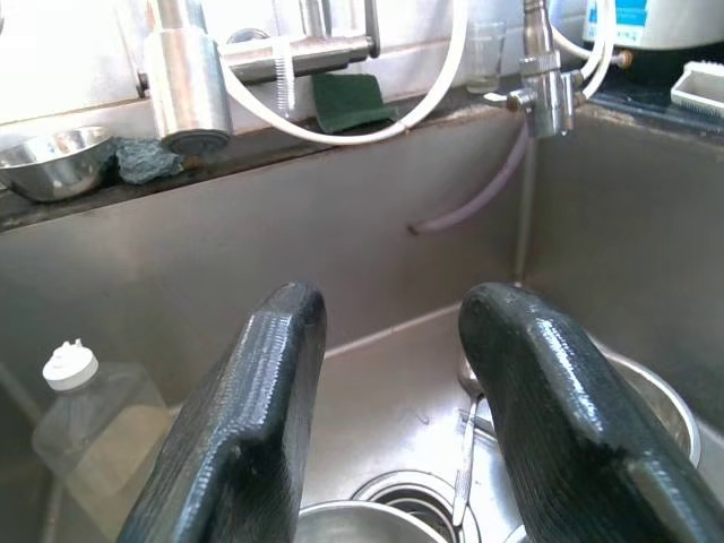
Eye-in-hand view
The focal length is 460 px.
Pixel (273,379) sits 6.2 centimeters from the camera.
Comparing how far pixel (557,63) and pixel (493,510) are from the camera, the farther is pixel (493,510).
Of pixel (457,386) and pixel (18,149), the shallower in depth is pixel (18,149).
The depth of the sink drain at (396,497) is 34.9 centimeters.
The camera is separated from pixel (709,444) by 34.9 centimeters.
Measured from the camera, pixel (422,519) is 33.0 centimeters away.
